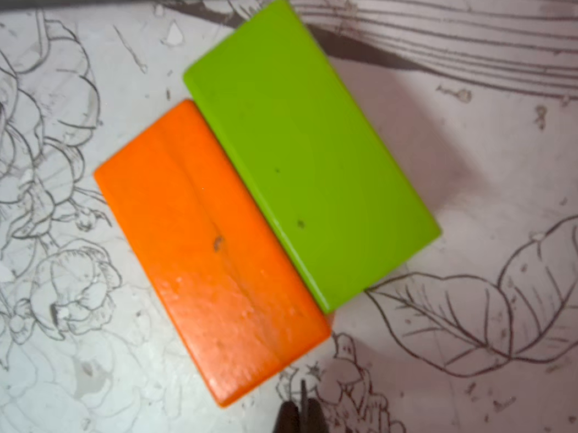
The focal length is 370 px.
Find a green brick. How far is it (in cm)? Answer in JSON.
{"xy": [346, 212], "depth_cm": 7.8}
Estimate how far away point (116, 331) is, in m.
0.116
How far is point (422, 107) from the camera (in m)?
0.106
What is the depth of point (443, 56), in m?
0.106
